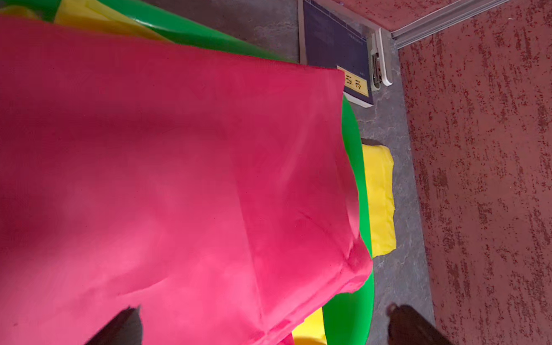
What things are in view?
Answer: There is a large pinkish-red sheet, a green object with a curved edge, some yellow material, a dark blue item with a yellowish label, a silvery strip, and a mottled reddish surface.
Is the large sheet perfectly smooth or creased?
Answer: It is creased, with visible fold lines.
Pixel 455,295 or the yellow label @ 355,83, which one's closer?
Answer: The yellow label @ 355,83.
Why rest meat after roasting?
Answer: So it keeps more of its juices.
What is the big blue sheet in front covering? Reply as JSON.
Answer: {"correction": "The big sheet in front is pinkish red, not blue.", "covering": "part of a green object and some yellow material"}
